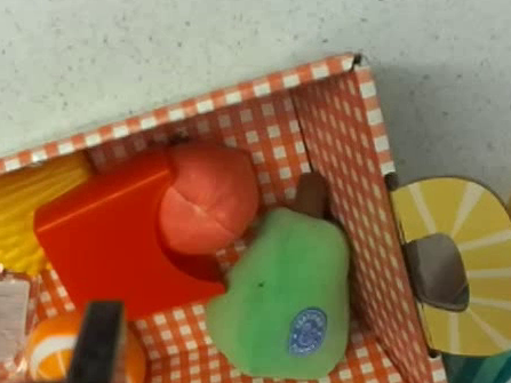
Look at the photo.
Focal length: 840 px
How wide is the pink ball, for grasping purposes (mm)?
46 millimeters.

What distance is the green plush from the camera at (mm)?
382 millimeters.

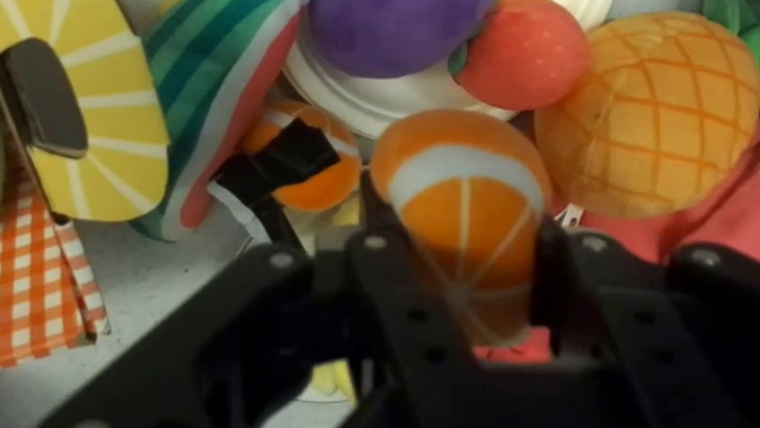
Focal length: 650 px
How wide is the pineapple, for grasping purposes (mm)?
72 millimeters.

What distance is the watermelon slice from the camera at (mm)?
231 millimeters.

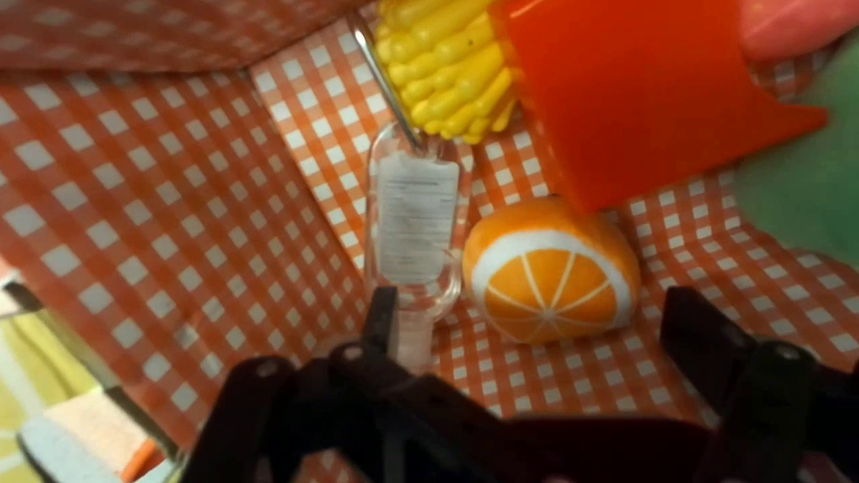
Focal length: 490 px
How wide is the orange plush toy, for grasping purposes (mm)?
60 millimeters.

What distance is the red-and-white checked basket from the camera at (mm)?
128 millimeters.

